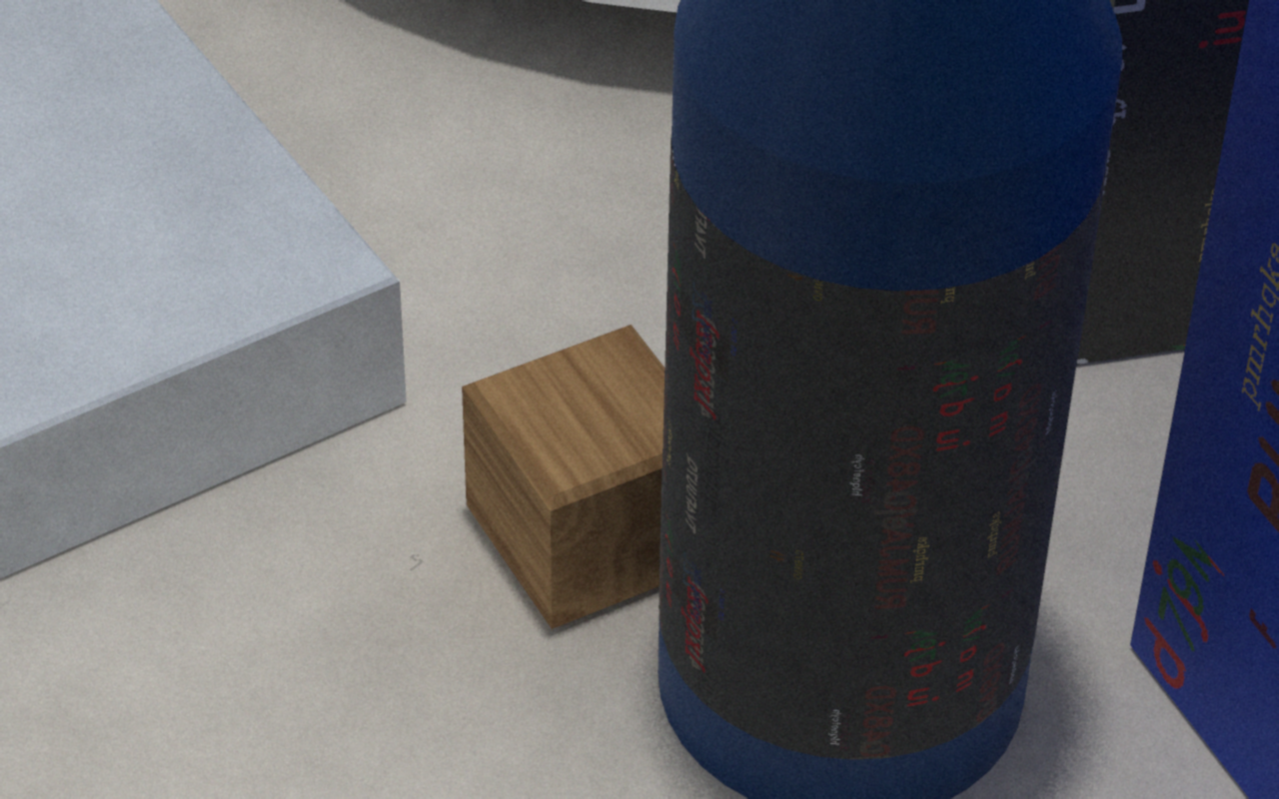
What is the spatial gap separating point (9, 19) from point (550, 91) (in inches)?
3.92

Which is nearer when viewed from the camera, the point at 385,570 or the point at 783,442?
the point at 783,442

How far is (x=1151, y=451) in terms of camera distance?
53.0 cm

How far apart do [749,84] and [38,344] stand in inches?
6.26

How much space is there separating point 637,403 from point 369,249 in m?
0.06

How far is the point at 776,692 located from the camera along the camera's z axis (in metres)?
0.46

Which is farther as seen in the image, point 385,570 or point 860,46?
point 385,570

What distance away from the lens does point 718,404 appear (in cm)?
42.7

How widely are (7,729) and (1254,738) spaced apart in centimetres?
18.6

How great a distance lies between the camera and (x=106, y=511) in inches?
20.09

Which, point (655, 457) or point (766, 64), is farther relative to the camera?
point (655, 457)

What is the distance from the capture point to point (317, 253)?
51.9 centimetres

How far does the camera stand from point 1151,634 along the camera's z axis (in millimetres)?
491

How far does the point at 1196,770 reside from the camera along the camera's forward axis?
0.48 m

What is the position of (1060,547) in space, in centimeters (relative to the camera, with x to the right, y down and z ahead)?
(6.8, 2.4, 51.5)

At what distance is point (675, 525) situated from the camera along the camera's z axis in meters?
0.46

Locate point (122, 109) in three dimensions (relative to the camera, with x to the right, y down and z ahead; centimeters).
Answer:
(-8.7, -4.9, 54.3)

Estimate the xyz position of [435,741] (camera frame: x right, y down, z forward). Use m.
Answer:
(-0.031, 0.052, 0.485)

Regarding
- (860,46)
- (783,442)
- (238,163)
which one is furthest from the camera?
(238,163)

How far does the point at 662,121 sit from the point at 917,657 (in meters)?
0.17

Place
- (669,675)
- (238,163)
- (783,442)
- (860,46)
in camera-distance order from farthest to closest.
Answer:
(238,163) → (669,675) → (783,442) → (860,46)

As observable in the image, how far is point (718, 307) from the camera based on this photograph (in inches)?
16.34

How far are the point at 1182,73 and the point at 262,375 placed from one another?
0.500ft
